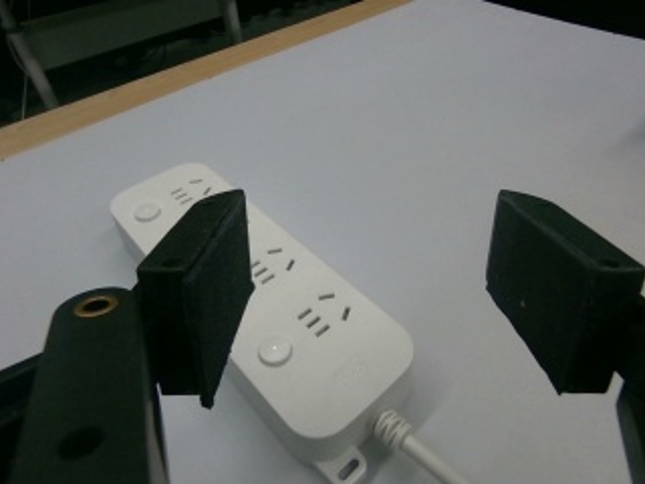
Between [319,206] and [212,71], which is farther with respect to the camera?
[212,71]

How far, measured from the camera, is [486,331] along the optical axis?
0.758 feet

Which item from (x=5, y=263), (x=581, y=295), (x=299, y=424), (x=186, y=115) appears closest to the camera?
(x=581, y=295)

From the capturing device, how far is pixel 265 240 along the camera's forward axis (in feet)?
0.80

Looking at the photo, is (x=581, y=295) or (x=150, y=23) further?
(x=150, y=23)

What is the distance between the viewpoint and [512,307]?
0.10 m

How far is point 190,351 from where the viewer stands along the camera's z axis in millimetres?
78

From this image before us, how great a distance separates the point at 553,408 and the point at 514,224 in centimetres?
14.6

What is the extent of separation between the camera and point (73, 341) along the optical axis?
0.216ft

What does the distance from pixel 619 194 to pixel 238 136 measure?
30.3cm

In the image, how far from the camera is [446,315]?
239 millimetres

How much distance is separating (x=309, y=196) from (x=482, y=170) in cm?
13.7

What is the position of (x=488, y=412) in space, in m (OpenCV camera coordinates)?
(0.078, 0.079, 0.200)

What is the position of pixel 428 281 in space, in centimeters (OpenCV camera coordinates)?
(6.3, 2.3, 25.7)

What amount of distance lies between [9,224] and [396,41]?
1.459 ft

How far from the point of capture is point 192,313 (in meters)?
0.08

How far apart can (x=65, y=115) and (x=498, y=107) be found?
1.405 feet

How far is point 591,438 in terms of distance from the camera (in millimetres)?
188

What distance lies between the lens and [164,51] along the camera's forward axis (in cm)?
196.3

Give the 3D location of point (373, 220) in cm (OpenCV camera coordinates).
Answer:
(3.5, -1.4, 29.7)

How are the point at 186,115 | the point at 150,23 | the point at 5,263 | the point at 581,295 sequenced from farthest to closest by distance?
1. the point at 150,23
2. the point at 186,115
3. the point at 5,263
4. the point at 581,295

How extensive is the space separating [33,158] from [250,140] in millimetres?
181

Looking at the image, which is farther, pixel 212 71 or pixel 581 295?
pixel 212 71
